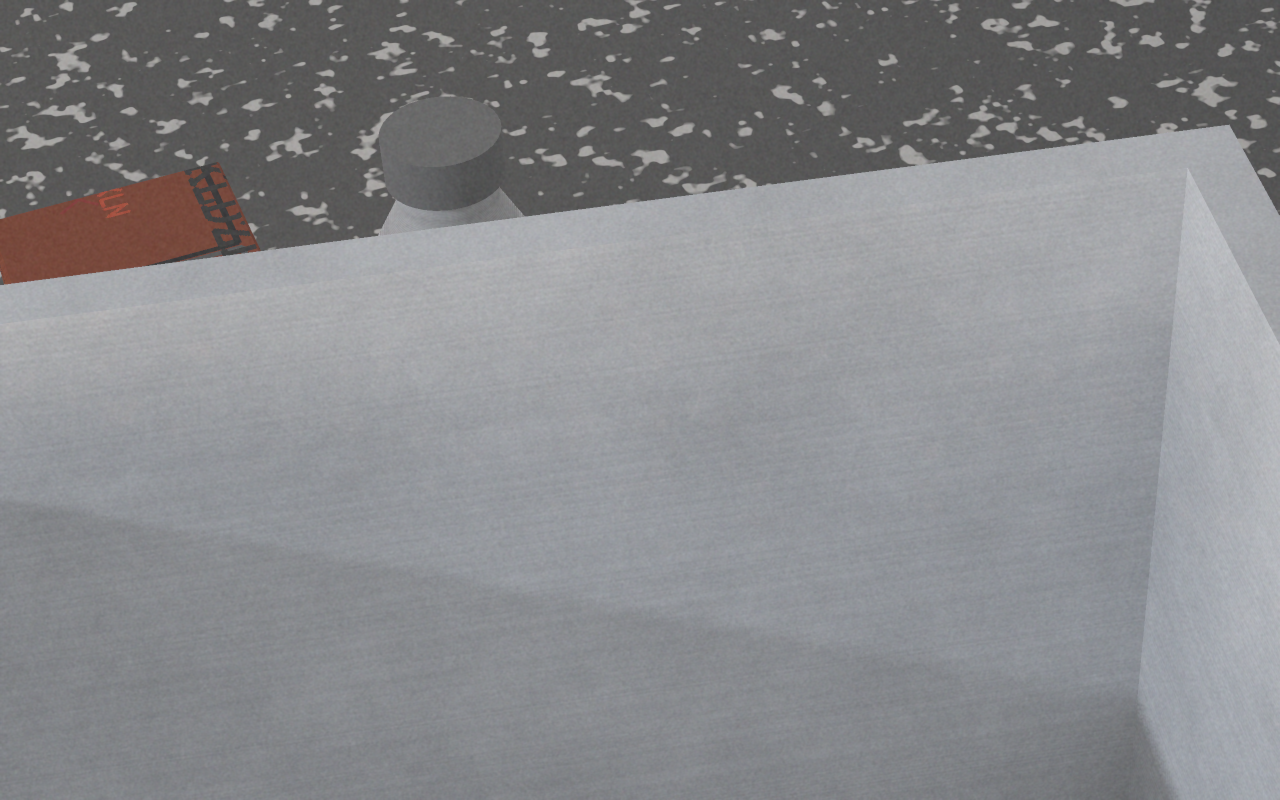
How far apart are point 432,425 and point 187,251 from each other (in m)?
0.12

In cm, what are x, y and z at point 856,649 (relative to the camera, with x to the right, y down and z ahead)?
(5.4, 6.2, 66.2)

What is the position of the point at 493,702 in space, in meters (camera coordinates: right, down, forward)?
(-0.036, 0.074, 0.655)

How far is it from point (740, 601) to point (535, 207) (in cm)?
33.5

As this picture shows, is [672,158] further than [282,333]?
Yes

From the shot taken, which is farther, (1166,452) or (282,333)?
(1166,452)

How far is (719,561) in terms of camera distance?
63.5cm

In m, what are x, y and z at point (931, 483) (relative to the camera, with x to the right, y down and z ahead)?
(0.069, 0.020, 0.629)

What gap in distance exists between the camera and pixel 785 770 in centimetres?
68.7

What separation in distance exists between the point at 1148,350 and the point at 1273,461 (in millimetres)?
71

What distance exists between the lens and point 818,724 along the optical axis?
677 millimetres

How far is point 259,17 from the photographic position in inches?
41.73

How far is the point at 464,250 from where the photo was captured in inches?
22.49

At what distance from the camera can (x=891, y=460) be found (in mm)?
622

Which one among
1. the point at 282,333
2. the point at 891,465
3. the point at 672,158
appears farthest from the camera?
the point at 672,158

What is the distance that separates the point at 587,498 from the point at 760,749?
0.10m

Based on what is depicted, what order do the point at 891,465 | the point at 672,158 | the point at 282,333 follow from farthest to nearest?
1. the point at 672,158
2. the point at 891,465
3. the point at 282,333

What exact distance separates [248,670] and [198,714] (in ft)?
0.06

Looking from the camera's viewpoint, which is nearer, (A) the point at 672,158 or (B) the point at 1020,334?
(B) the point at 1020,334

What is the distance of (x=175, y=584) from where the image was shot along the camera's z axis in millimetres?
615

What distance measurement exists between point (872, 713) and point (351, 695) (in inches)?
5.24

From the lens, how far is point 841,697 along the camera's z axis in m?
0.67

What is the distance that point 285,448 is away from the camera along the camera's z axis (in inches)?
23.38
